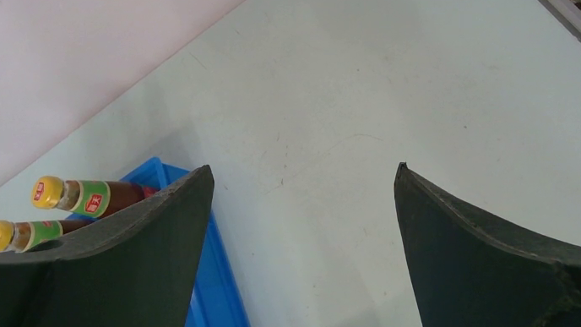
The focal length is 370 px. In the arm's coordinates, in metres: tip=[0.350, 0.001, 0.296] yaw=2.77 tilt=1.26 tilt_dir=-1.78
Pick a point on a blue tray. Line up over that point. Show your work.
Blue tray: at (217, 321)
Going straight down, the gripper lands at: (414, 228)
Error right in the image ~ -0.210 m
Error up in the image ~ -0.097 m
Image right, in the arm's axes = (cos(yaw), sin(yaw)) = (cos(2.77), sin(2.77)) = (-0.932, 0.363)
Image up, in the arm's axes = (-sin(yaw), cos(yaw)) = (-0.363, -0.932)
Move = error right * image right + error up * image up = -0.210 * (-0.932, 0.363) + (-0.097) * (-0.363, -0.932) = (0.231, 0.014) m
Goal = tip + move = (0.350, 0.001) + (0.231, 0.014) = (0.581, 0.015) m
Distance to move = sqrt(0.231**2 + 0.014**2) = 0.231 m
Lined up to begin with (within 0.02 m)? 0.231 >= 0.02, so no
